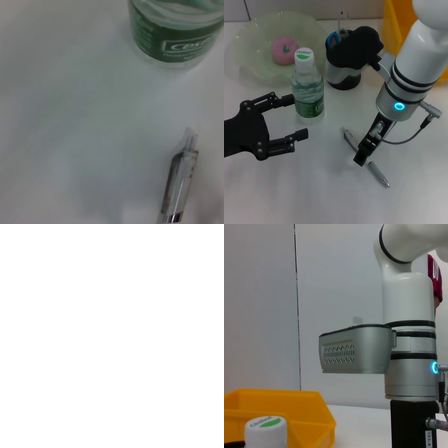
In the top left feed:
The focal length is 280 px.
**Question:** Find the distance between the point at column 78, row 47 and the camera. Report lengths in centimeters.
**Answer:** Somewhere near 22.3 cm.

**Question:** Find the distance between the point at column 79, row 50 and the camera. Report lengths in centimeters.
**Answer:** Somewhere near 22.2 cm.

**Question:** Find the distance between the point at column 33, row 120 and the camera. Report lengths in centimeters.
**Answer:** Somewhere near 21.8 cm.

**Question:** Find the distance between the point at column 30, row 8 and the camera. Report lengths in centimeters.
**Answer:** Somewhere near 23.1 cm.

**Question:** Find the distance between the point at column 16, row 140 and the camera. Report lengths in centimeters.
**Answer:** Somewhere near 21.7 cm.

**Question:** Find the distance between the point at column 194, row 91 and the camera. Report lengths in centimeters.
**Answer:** Somewhere near 20.9 cm.

